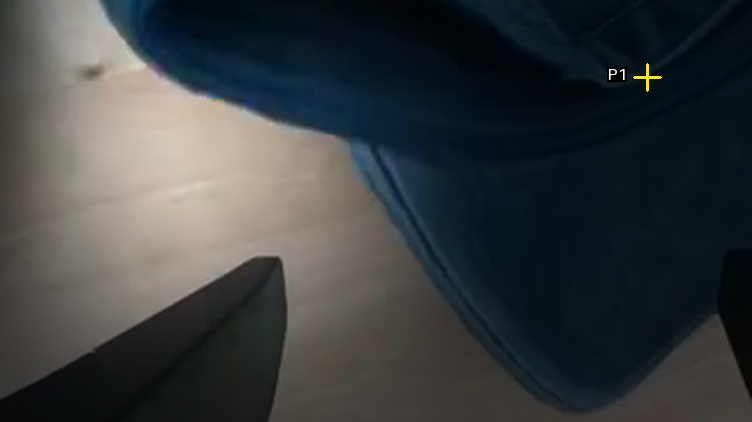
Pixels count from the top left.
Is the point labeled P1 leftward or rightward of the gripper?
Going by the photo, right.
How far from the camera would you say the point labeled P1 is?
Depth: 16.5 centimetres.
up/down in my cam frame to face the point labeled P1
It's up.
